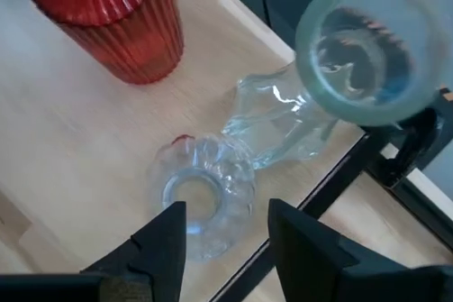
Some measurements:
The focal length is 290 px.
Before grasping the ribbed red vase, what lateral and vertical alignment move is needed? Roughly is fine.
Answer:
left 41 mm, then up 65 mm
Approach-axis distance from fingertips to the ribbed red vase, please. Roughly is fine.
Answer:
approximately 39 mm
